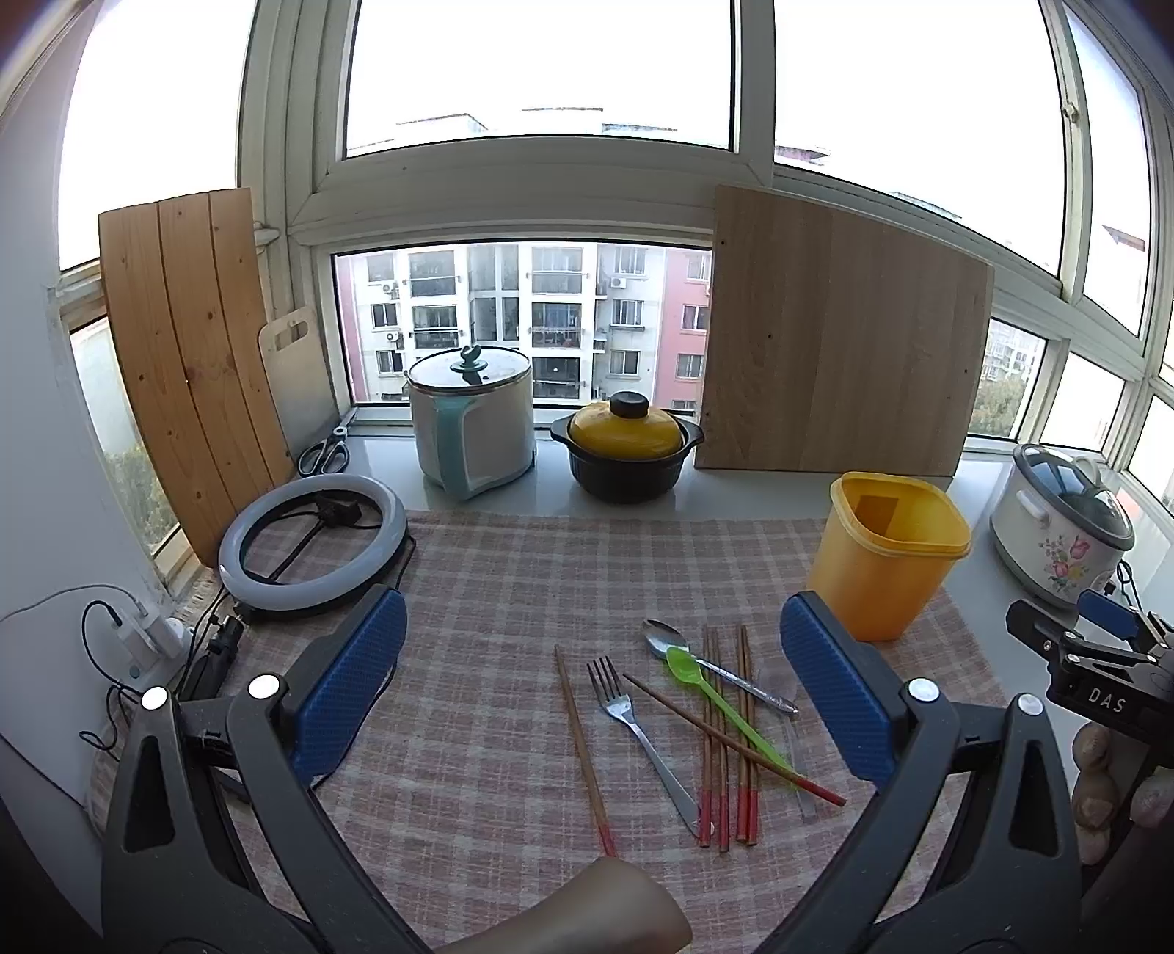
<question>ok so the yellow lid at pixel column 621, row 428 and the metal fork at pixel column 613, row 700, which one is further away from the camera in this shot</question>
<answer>The yellow lid.</answer>
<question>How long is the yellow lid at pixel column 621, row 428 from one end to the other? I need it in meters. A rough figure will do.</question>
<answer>Looks like 0.14m.</answer>
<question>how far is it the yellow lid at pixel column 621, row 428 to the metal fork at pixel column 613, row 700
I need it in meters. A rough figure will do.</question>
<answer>Looks like 0.32m.</answer>
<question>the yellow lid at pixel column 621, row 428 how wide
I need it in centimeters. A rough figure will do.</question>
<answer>I'd estimate 9cm.</answer>
